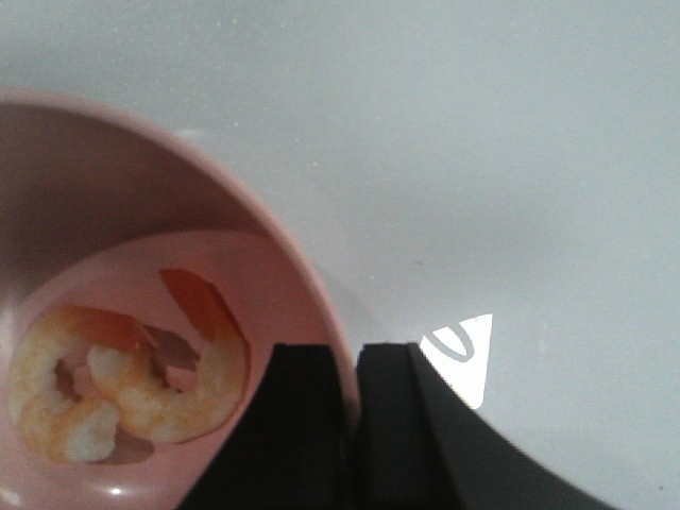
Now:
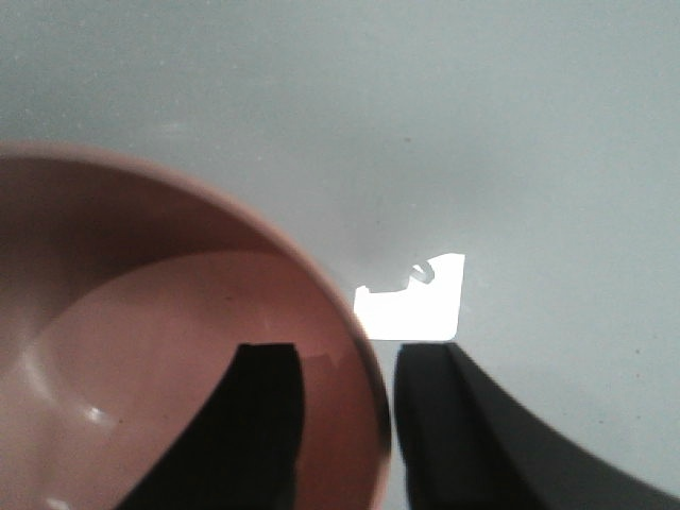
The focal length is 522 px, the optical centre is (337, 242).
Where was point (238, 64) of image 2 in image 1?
[253, 183]
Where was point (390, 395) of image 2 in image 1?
out of view
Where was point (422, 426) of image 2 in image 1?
on the gripper
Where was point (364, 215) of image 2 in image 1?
[370, 332]
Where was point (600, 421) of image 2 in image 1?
out of view
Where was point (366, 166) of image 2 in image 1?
[373, 283]
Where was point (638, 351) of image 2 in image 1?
[655, 487]
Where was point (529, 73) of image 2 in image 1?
[539, 202]
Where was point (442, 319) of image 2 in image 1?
hidden
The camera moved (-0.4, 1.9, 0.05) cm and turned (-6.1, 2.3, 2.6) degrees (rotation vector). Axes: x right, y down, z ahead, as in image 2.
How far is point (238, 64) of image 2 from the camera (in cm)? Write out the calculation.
In image 1: (253, 183)
Lens distortion: small
Without the rotation = (253, 183) rotated by (6.1, -2.3, -2.6) degrees = (226, 130)
Shift in y = 130 - 64 = 66 px
Pixels from centre = 130 - 242 = -112 px
Depth = (focal length * move down - pixels from centre * move ahead) / shift = (522 * 1.9 - (-112) * 0.05) / 66 = (991.8 - (-5.6)) / 66 = 997.4 / 66 = 15.1 cm
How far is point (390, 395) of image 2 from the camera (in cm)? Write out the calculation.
In image 1: out of view, so can't triangulate
Depth ≈ 18.0 cm
